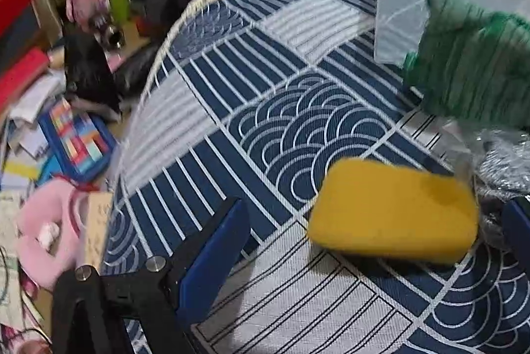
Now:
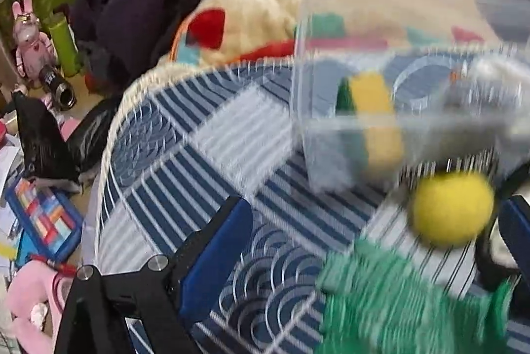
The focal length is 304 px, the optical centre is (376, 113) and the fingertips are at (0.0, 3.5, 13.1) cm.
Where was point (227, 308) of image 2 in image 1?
[271, 159]
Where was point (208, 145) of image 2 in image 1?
[275, 28]
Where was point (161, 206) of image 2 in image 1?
[220, 73]
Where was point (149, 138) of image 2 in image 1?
[215, 24]
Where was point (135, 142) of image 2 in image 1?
[200, 27]
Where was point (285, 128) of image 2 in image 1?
[353, 20]
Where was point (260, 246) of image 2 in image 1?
[318, 103]
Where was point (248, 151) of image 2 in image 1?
[314, 32]
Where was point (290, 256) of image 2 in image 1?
[349, 112]
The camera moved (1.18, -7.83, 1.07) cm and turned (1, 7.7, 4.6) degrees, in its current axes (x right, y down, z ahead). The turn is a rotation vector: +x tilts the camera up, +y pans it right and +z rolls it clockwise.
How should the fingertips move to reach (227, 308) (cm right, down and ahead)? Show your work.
In image 1: (271, 159)
Lens distortion: too large to triangulate
Depth by eye ≈ 12.8 cm
Right of the camera ≈ -8.3 cm
Down from the camera ≈ 10.9 cm
Offset = (right, down, depth) - fingertips = (-8.3, 10.9, 12.8) - (0.0, 3.5, 13.1) = (-8.3, 7.4, -0.3) cm
If I closed now, would that point be between the fingertips? no
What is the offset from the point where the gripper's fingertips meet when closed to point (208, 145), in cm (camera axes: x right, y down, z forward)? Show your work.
In image 1: (275, 28)
Lens distortion: too large to triangulate
Depth by eye ≈ 20.0 cm
Right of the camera ≈ -12.5 cm
Down from the camera ≈ 2.4 cm
Offset = (right, down, depth) - fingertips = (-12.5, 2.4, 20.0) - (0.0, 3.5, 13.1) = (-12.5, -1.1, 6.9) cm
If I closed now, would that point be between the fingertips? no
